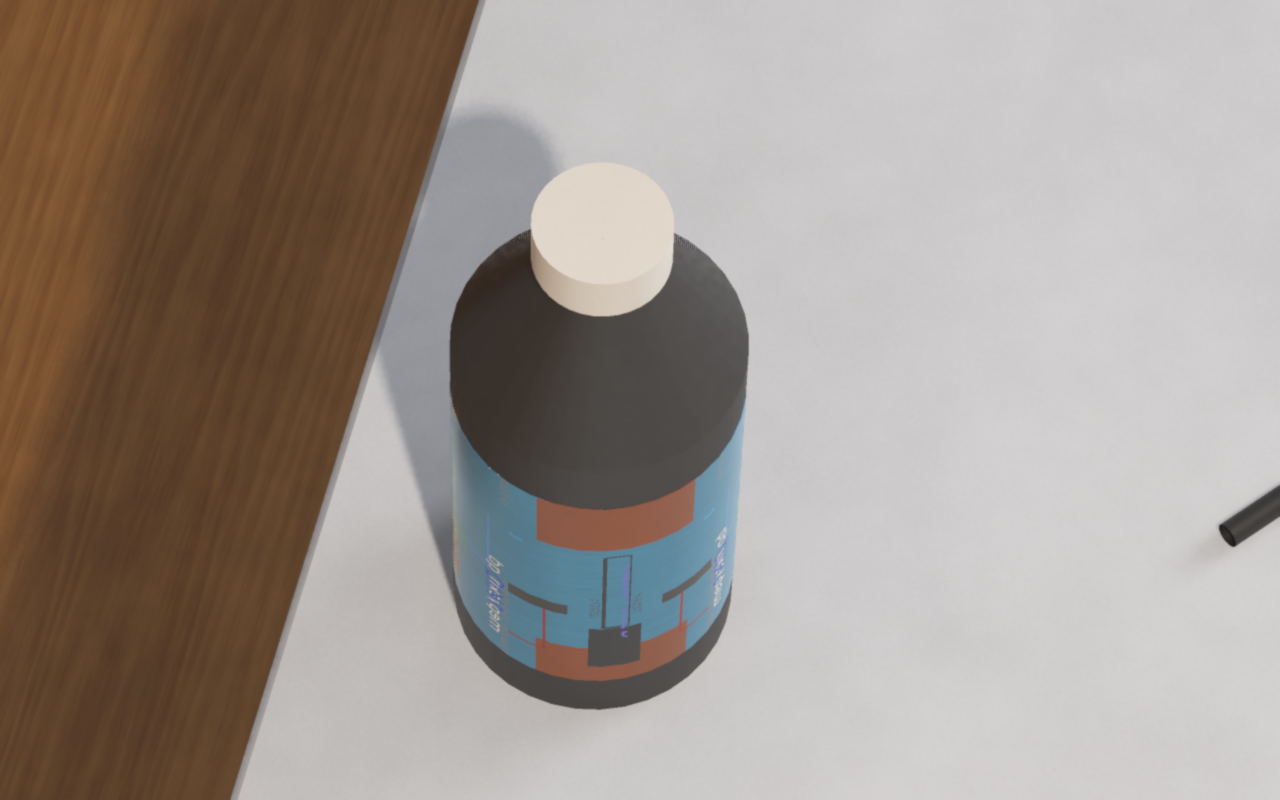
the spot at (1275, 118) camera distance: 1.38 meters
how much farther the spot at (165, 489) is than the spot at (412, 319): 0.67 meters
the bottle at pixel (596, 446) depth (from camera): 1.20 meters
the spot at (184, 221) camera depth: 2.07 meters
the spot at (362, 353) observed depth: 2.05 meters
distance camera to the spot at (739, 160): 1.37 meters
